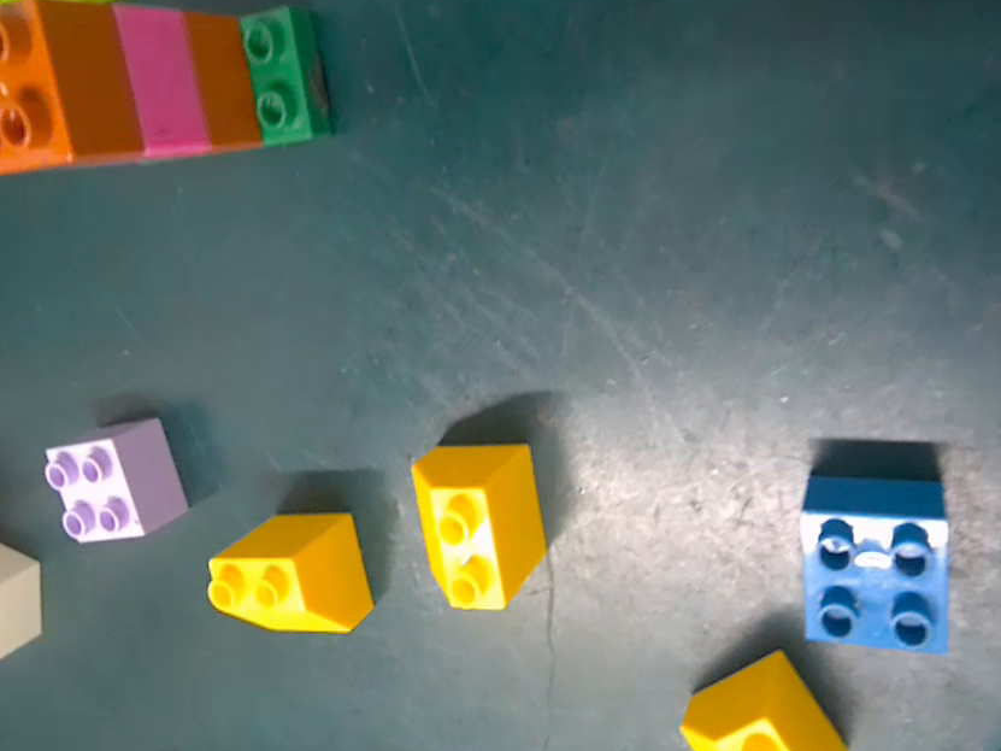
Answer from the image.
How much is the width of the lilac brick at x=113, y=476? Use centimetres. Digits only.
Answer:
3.9
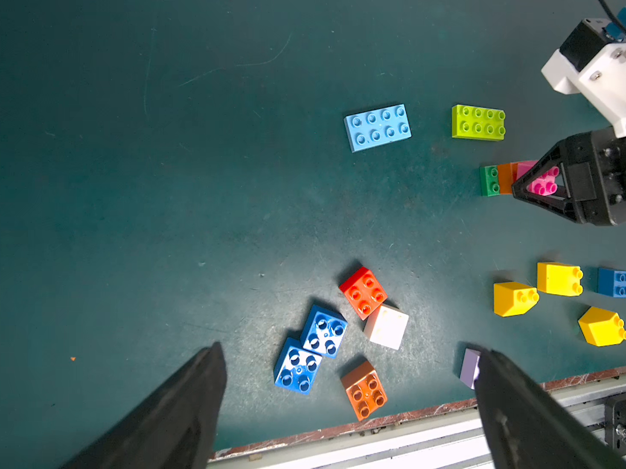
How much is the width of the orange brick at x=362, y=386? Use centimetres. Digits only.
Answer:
3.2
